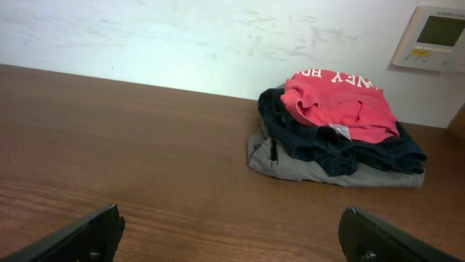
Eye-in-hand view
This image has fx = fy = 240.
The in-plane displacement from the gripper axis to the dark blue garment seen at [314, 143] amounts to 12 centimeters right and 9 centimeters down.
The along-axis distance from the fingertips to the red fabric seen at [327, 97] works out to 33 centimeters.
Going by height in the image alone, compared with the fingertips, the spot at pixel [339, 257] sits lower.
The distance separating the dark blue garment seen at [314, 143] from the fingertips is 28 centimeters.
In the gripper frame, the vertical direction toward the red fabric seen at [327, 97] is down.
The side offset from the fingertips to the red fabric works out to 17 centimeters right.
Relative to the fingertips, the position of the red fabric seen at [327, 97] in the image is higher.
